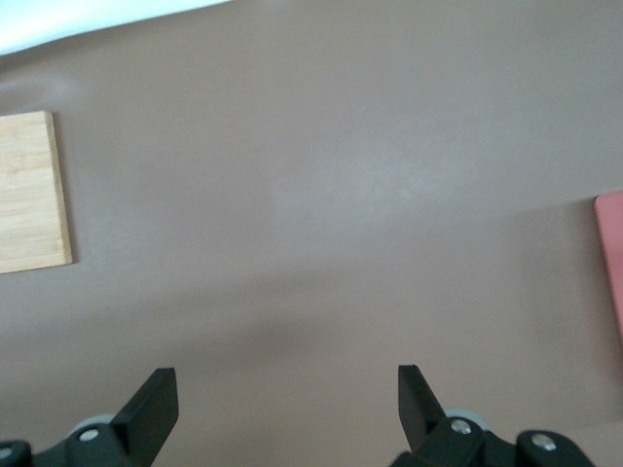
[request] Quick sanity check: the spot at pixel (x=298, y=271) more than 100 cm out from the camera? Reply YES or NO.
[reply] NO.
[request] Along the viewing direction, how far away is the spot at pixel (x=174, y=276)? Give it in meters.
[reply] Somewhere near 0.581 m.
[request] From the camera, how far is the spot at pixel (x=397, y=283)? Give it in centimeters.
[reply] Roughly 56.7 cm.
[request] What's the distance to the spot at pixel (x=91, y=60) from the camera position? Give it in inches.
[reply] 22.8 in.
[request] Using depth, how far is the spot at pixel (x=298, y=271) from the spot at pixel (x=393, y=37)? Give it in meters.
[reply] Somewhere around 0.379 m.
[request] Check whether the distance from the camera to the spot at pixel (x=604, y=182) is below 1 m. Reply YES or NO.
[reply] YES.
